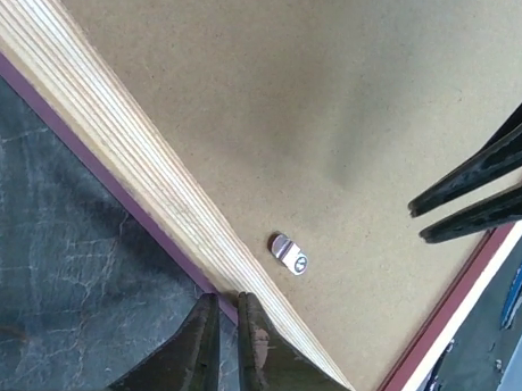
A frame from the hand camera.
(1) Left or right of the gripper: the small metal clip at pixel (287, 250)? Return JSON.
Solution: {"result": "right"}
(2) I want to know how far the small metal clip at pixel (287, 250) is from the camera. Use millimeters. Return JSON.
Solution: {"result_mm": 170}
